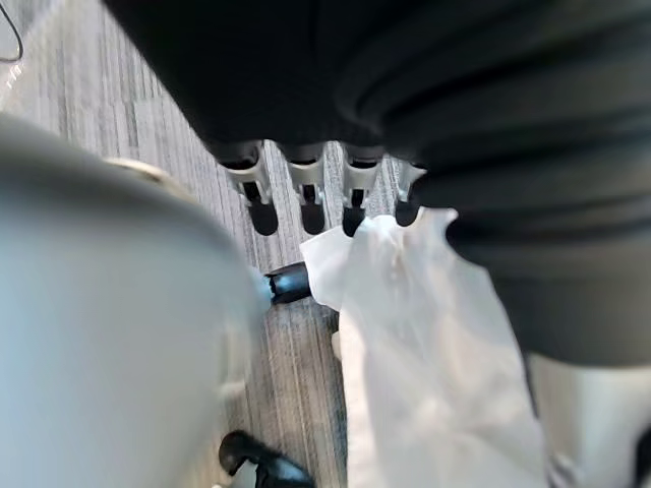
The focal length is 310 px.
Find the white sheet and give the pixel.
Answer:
(417, 357)

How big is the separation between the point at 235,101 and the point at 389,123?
0.039 metres

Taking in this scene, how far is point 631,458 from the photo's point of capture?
0.081 meters

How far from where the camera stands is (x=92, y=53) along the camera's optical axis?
2.293ft

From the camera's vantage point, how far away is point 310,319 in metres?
0.610

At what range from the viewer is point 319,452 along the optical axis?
0.579 m

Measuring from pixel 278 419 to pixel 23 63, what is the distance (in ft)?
3.215

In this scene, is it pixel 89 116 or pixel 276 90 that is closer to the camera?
pixel 276 90

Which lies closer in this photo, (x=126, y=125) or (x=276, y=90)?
(x=276, y=90)

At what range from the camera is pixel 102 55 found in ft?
2.289

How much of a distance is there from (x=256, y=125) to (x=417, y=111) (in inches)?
1.79

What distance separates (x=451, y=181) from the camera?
0.219 feet

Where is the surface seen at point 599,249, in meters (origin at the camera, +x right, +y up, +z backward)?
(0.049, 0.001, -0.057)

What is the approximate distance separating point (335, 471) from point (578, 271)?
66.7 centimetres

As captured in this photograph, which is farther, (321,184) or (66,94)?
(66,94)

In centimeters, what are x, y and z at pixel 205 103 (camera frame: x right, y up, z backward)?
(-3.3, 3.8, -7.9)

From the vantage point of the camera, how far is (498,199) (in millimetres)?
62

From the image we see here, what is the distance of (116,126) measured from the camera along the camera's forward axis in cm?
68.0
